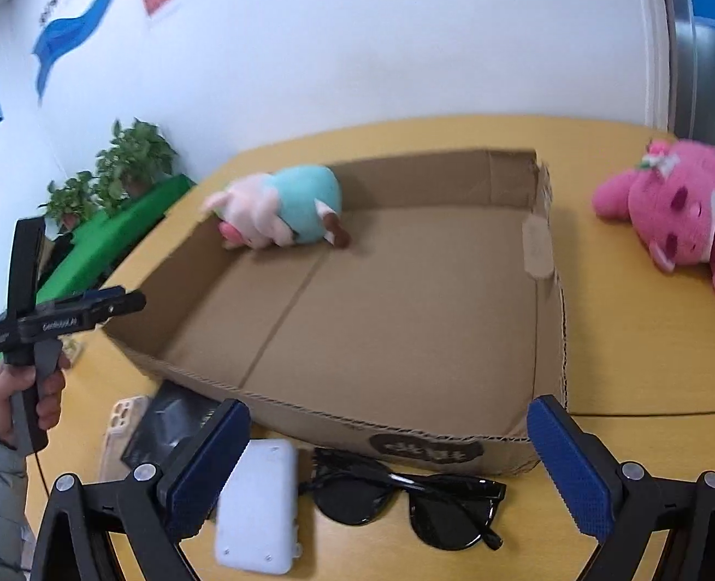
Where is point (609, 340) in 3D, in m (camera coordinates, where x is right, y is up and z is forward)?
(0.219, -0.043, 0.231)

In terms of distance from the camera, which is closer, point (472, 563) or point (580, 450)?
point (580, 450)

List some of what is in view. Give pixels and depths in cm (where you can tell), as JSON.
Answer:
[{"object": "dark packet", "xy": [169, 430], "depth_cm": 23.8}, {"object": "open cardboard box", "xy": [545, 359]}, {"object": "phone case", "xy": [119, 430], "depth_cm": 29.6}, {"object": "pink plush", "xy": [677, 206]}, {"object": "white power bank", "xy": [259, 507], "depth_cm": 19.2}]

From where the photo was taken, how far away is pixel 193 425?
0.238 meters

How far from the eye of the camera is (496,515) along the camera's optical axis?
6.70 inches

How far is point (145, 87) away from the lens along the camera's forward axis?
962 millimetres

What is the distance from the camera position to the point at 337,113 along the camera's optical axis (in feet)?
2.901

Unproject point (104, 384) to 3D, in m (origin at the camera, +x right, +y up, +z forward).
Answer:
(-0.382, -0.133, 0.382)

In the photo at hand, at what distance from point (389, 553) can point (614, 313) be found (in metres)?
0.280

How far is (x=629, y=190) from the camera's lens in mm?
304

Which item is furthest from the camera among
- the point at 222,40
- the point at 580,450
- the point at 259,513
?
the point at 222,40

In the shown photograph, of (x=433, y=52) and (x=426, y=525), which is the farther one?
(x=433, y=52)

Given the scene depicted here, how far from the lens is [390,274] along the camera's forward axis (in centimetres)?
36.2

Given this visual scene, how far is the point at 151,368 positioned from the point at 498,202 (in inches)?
17.86

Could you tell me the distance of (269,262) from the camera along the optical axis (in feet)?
1.467

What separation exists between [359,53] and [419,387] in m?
0.855

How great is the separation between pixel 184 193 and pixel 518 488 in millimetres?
1472

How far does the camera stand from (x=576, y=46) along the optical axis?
0.515 metres
